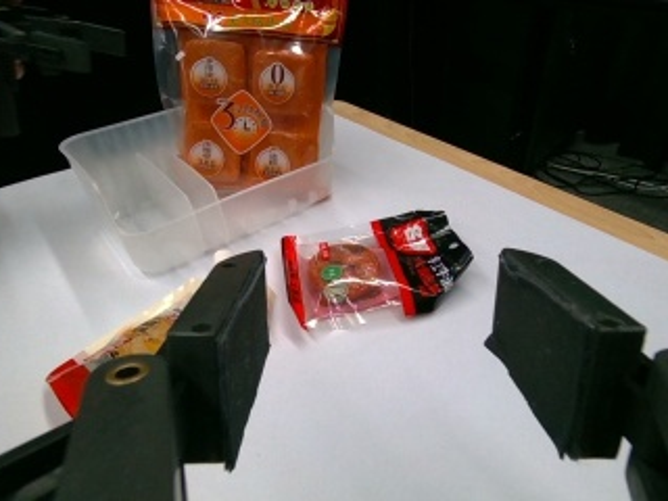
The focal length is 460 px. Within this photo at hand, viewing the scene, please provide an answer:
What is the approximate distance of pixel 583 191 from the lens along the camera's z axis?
1750mm

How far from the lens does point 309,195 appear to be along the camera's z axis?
469 millimetres

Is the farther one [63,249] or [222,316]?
[63,249]

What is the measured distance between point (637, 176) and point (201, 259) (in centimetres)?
196.8

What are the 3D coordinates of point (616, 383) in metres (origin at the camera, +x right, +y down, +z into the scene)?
(0.044, 0.021, 0.069)

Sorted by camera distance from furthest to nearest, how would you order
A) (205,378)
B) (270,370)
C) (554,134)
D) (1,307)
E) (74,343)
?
1. (554,134)
2. (1,307)
3. (74,343)
4. (270,370)
5. (205,378)

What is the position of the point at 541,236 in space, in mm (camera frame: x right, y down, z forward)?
(195, -13, 420)

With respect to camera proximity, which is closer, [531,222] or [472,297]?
[472,297]

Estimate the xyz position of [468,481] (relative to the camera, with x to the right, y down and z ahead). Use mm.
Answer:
(74, 127, 247)

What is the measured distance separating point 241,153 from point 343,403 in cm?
28.2

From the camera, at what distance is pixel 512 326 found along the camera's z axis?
9.3 cm

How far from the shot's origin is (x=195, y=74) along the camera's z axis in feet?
1.461

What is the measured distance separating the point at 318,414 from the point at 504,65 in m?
1.559

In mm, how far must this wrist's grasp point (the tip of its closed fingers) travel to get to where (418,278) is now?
253

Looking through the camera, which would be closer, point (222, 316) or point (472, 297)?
point (222, 316)

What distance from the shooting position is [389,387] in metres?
0.299

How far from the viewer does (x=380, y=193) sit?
500 mm

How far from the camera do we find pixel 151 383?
0.064 metres

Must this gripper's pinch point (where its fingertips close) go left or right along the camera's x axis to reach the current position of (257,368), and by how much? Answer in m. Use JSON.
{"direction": "left", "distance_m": 0.026}

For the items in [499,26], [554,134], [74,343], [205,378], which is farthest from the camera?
[554,134]

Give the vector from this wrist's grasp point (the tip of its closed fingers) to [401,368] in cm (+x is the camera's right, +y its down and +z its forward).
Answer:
(3.5, 7.4, 19.8)

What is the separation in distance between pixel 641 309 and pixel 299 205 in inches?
12.34

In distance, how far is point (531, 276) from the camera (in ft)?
0.282

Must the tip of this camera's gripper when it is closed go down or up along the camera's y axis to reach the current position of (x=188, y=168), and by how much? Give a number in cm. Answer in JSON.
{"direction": "up", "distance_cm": 8.4}

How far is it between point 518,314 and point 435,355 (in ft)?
0.781

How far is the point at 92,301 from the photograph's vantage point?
38.2cm

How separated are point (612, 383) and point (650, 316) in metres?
0.331
